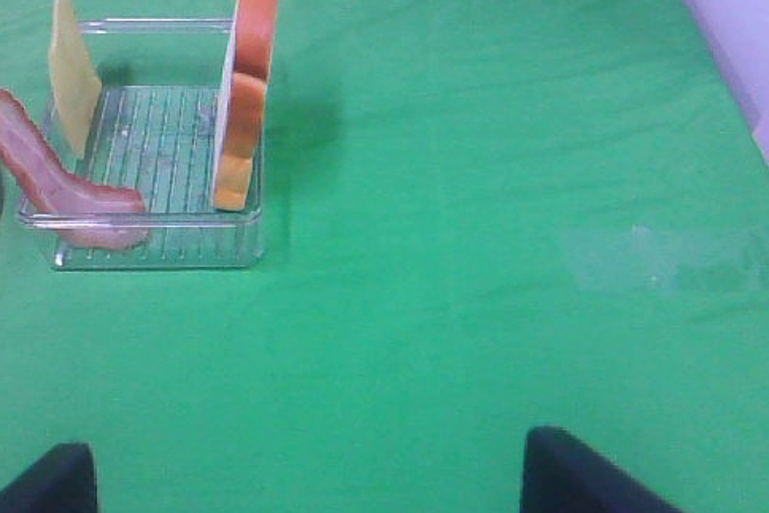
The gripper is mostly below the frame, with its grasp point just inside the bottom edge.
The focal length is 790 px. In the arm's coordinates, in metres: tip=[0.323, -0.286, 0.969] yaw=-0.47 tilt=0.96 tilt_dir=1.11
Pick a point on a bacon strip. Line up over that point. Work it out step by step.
Bacon strip: at (54, 189)
Spot straight below the gripper: below the image
Error right in the image ~ -0.133 m
Error up in the image ~ 0.255 m
Image right, in the arm's axes = (cos(yaw), sin(yaw)) = (cos(-0.47), sin(-0.47)) = (0.892, -0.453)
Image up, in the arm's axes = (-sin(yaw), cos(yaw)) = (0.453, 0.892)
Move = error right * image right + error up * image up = -0.133 * (0.892, -0.453) + 0.255 * (0.453, 0.892) = (-0.003, 0.288) m
Goal = tip + move = (0.323, -0.286) + (-0.003, 0.288) = (0.320, 0.002) m
Length of the move = sqrt((-0.003)**2 + 0.288**2) = 0.288 m
Lined up before moving (within 0.02 m)? 0.288 >= 0.02, so no
